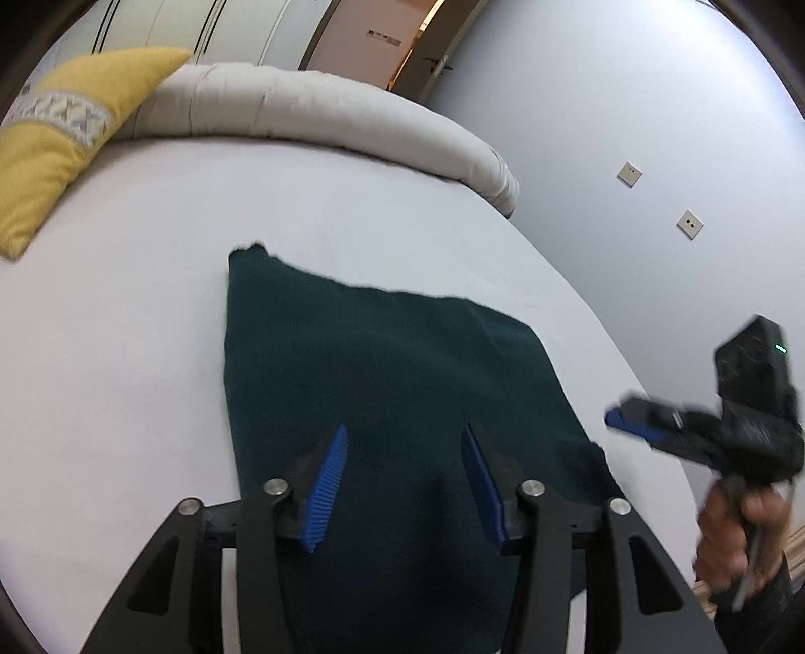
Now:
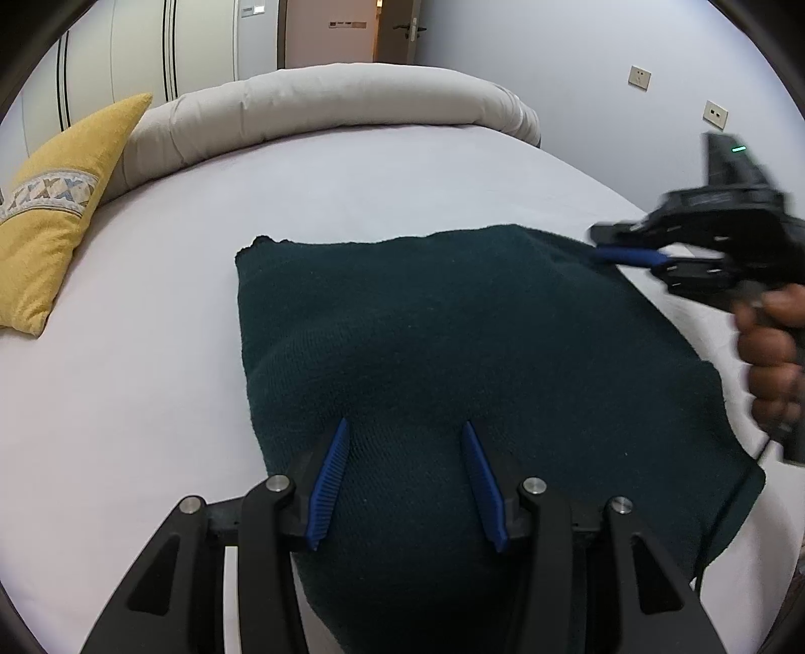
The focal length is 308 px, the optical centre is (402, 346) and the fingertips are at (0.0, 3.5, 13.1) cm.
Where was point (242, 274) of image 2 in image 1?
[234, 272]
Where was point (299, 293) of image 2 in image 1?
[281, 306]
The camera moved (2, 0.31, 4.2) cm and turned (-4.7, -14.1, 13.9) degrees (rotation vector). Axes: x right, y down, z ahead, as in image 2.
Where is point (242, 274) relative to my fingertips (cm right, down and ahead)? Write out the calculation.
Same point in image 1: (234, 272)
Lens distortion: too large to triangulate
Depth by eye: about 17.8 cm
Right of the camera: about -10.4 cm
Down from the camera: about -4.7 cm
Offset = (right, down, depth) - fingertips = (-10.4, -4.7, 17.8) - (0.0, 3.5, 13.1) = (-10.4, -8.2, 4.7) cm
Is that point where the fingertips would close? no
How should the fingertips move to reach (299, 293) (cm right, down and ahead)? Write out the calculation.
Same point in image 1: (281, 306)
Lens distortion: small
With the camera's turn undone = (281, 306) rotated by (4.7, 14.1, -13.9) degrees = (352, 303)
Shift in x = 352 - 299 = 53 px
Pixels from centre = 352 - 402 = -50 px
Depth = (focal length * move right - pixels from centre * move ahead) / shift = (308 * 2 - (-50) * 4.2) / 53 = (616 - (-210)) / 53 = 826 / 53 = 15.6 cm
Right of the camera: about -5.5 cm
Down from the camera: about -2.8 cm
Offset = (right, down, depth) - fingertips = (-5.5, -2.8, 15.6) - (0.0, 3.5, 13.1) = (-5.5, -6.3, 2.5) cm
Is that point where the fingertips would close? no
